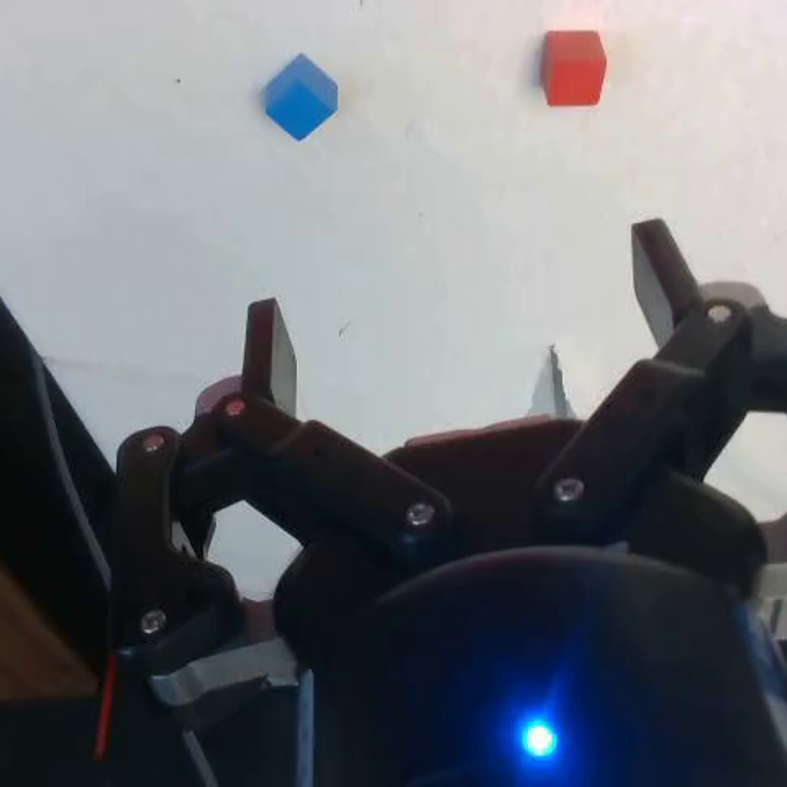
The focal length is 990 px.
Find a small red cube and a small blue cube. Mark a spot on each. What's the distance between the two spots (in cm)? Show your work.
Small red cube: at (576, 58), depth ≈ 53.4 cm
Small blue cube: at (302, 94), depth ≈ 55.3 cm
Gap in the image plane ≈ 14.6 cm
Depth gap = 55.3 - 53.4 = 1.9 cm
Distance = √(gap in the image plane² + depth gap²) = √(14.6² + 1.9²) = 14.7 cm
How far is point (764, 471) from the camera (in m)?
0.856
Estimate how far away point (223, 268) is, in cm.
68.6
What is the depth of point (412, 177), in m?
0.628
